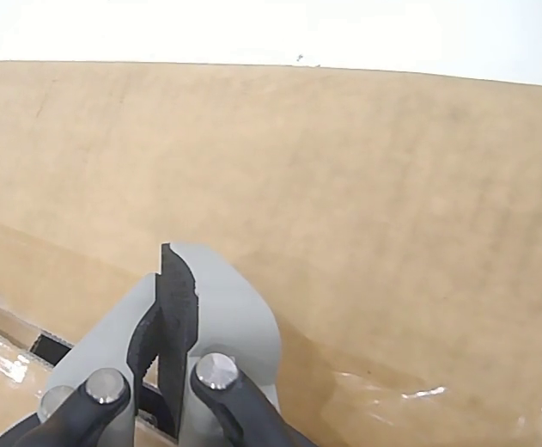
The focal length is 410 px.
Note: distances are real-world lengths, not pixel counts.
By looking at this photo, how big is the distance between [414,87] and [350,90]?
0.019 meters

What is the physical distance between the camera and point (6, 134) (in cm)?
18.5

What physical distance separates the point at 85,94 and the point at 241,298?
0.440 feet

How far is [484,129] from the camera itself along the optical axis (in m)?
0.136

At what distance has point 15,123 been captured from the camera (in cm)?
18.6

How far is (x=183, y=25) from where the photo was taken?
41.4 cm

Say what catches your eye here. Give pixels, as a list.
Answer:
- box (405,184)

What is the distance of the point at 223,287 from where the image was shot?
0.103 m

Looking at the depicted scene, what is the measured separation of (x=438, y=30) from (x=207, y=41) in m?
0.188

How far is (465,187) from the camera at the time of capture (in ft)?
0.432

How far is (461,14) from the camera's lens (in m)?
0.337

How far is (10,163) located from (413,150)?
0.168 meters

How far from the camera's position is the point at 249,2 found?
0.400m

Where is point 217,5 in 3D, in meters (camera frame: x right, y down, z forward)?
(-0.052, -0.205, 0.411)

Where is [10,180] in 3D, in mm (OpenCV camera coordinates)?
(-120, -21, 174)

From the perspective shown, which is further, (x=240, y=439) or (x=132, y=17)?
(x=132, y=17)

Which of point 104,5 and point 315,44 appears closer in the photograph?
point 315,44

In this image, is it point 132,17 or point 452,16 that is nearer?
point 452,16
